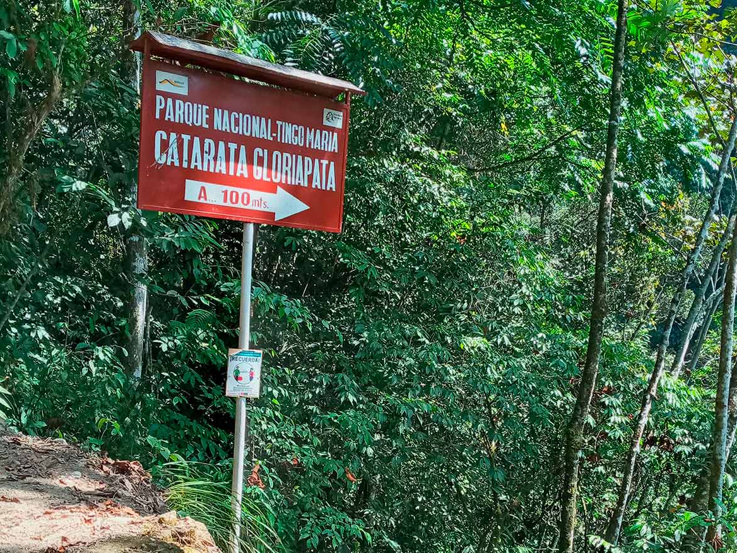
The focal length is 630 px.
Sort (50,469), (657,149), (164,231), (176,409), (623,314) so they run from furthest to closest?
1. (623,314)
2. (657,149)
3. (176,409)
4. (164,231)
5. (50,469)

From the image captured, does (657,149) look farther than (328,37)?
Yes

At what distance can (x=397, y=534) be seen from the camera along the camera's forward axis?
24.6 feet

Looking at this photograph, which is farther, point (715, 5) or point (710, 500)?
point (715, 5)

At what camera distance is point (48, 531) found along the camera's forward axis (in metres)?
2.32

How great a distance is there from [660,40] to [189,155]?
182 inches

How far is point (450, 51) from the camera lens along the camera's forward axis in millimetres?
6631

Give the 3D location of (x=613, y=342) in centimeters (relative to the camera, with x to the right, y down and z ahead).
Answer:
(275, 74, 711)

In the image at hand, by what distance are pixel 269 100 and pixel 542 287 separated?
4.14 metres

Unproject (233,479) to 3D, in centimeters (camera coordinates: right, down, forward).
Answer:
(-69, 103, 321)

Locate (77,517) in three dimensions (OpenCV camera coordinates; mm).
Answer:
(-1139, 946, 2478)

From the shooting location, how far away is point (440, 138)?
7.40 metres

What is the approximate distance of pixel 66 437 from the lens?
4.09 meters

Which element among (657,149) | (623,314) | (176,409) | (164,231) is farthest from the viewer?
(623,314)

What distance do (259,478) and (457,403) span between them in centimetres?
263

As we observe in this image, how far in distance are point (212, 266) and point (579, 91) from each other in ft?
13.2

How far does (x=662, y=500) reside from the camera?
8571 mm

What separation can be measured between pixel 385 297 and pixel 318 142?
9.76ft

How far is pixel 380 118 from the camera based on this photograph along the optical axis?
251 inches

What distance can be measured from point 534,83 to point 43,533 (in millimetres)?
5765

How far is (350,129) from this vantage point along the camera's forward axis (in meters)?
6.36

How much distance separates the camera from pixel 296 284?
6467mm
